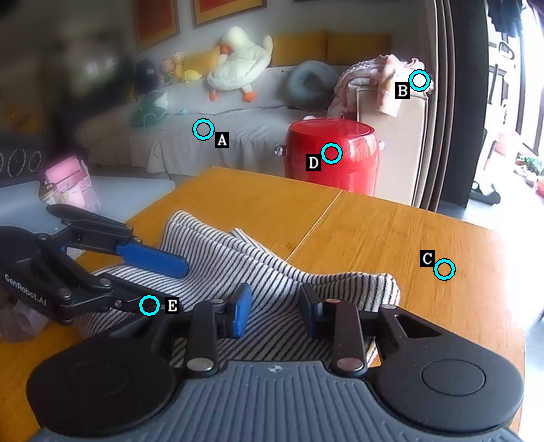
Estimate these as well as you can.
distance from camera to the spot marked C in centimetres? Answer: Looks like 22.7 centimeters.
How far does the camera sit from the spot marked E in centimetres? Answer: Looks like 12.9 centimeters.
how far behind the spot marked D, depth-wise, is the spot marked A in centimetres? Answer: by 63.7 centimeters
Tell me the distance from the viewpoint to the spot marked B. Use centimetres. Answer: 67.7 centimeters, roughly.
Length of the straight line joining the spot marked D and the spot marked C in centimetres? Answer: Looks like 40.0 centimeters.
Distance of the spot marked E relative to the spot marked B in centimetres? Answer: Best guess: 98.7 centimeters.
